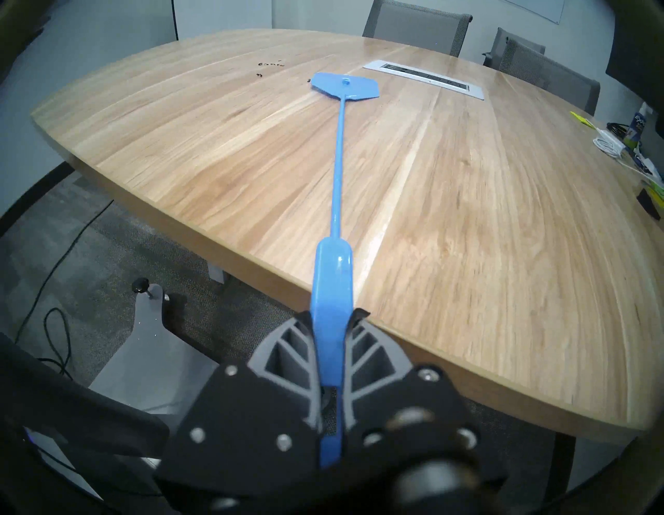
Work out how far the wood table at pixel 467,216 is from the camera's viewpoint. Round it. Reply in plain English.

In camera coordinates, the wood table at pixel 467,216 has a depth of 19 centimeters.

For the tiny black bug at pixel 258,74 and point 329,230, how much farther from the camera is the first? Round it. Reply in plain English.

The additional distance from the camera to the tiny black bug at pixel 258,74, beyond point 329,230, is 22 centimeters.

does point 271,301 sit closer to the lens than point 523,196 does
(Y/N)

N

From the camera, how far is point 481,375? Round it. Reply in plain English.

Point 481,375 has a depth from the camera of 11 centimeters.

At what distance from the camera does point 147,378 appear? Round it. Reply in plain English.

Point 147,378 has a depth from the camera of 65 centimeters.

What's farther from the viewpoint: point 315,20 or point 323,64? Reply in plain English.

Between point 315,20 and point 323,64, the more distant from the lens is point 315,20.

